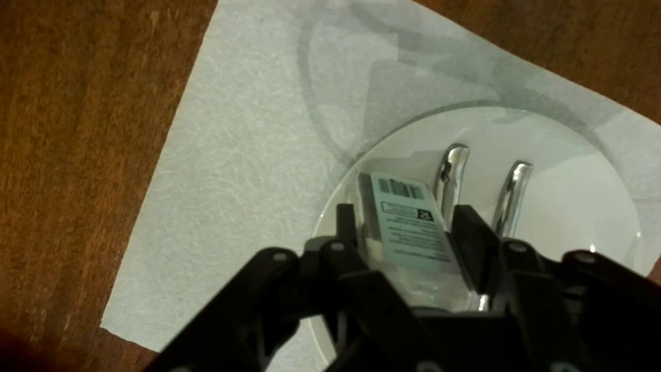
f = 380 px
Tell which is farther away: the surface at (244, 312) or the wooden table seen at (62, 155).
wooden table seen at (62, 155)
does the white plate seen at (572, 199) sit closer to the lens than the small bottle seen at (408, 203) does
no
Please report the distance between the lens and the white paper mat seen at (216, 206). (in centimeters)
25.0
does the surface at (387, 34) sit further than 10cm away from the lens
yes
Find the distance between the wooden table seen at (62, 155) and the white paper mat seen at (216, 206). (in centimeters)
10.1
